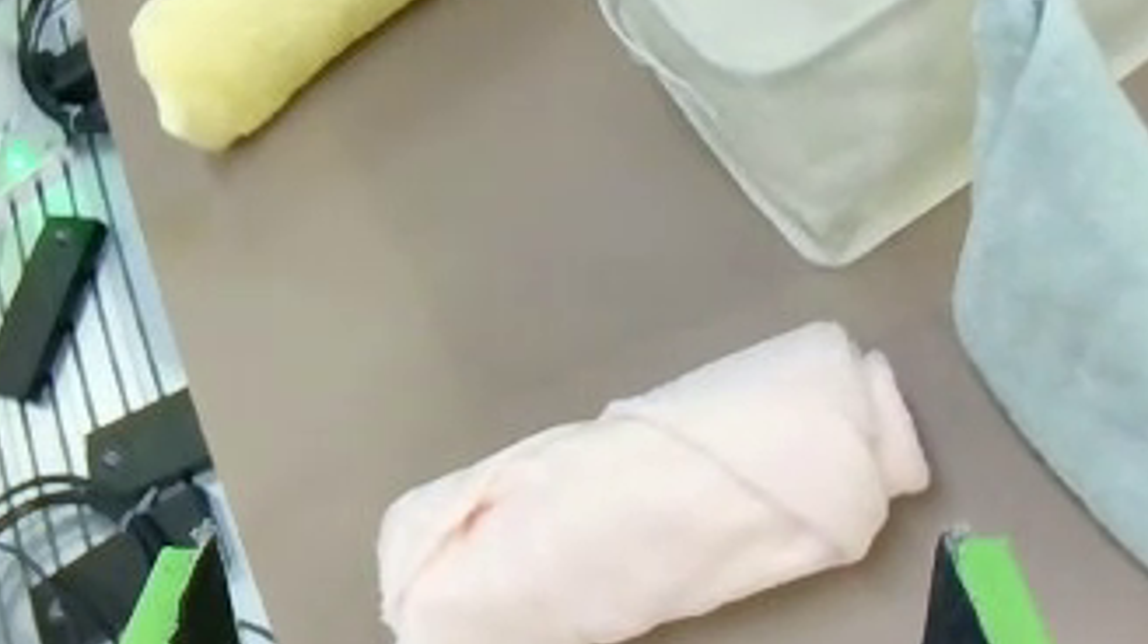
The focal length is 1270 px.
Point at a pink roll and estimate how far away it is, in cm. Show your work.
Position in the image: (729, 484)
Edges: (384, 597), (907, 417)
Apparent size = √((907 - 384)² + (597 - 417)²) = 553 px
Actual size ≈ 21.1 cm
Distance from the camera = focal length · actual size / apparent size = 1270 · 21.1 / 553 = 48.5 cm
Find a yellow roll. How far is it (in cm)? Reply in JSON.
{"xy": [229, 40], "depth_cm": 67.1}
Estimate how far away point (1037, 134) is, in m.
0.359
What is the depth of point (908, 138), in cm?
49.1
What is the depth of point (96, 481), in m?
0.814
